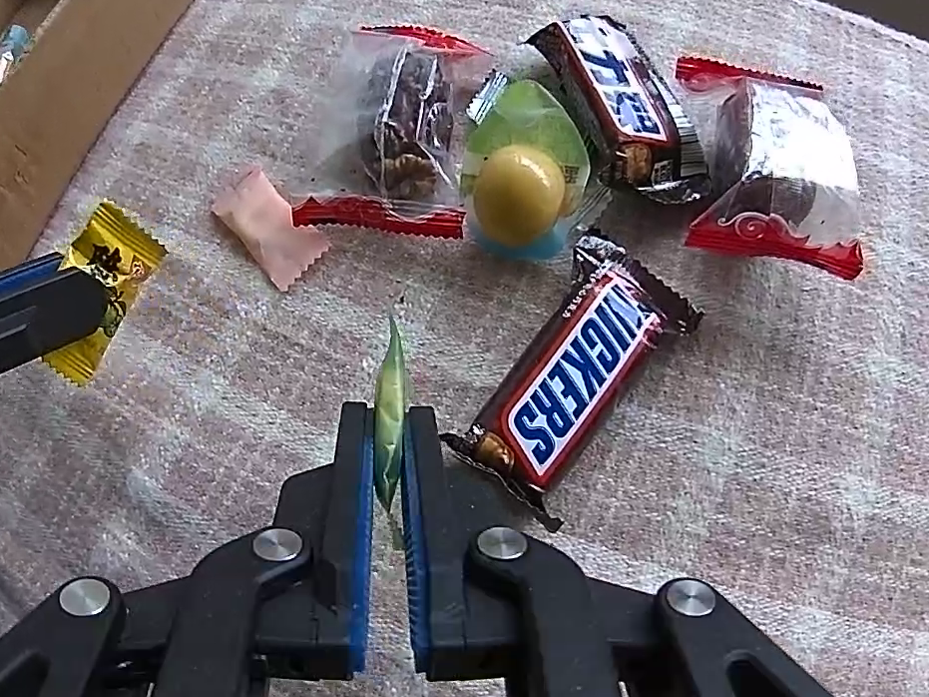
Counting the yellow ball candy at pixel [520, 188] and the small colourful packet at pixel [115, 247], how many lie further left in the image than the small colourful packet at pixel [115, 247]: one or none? none
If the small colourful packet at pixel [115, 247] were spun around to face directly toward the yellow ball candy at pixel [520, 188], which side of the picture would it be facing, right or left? right
